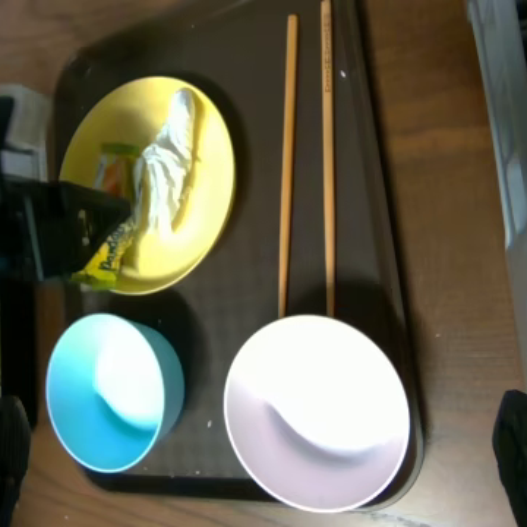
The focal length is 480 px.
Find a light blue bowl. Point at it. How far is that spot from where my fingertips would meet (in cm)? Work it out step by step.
Where the fingertips would meet: pixel (250, 435), depth ≈ 9.5 cm
Light blue bowl: pixel (107, 444), depth ≈ 38.9 cm
Ahead = object depth - fingertip depth = 38.9 - 9.5 = 29.4 cm
Right of the fingertips ≈ -11.8 cm
Down from the fingertips ≈ 11.5 cm
Straight-line distance = sqrt(ahead^2 + right^2 + down^2) = sqrt(29.4^2 + (-11.8)^2 + 11.5^2) = 33.7 cm
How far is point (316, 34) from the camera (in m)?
0.358
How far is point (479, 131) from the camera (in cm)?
30.9
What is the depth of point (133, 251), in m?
0.415
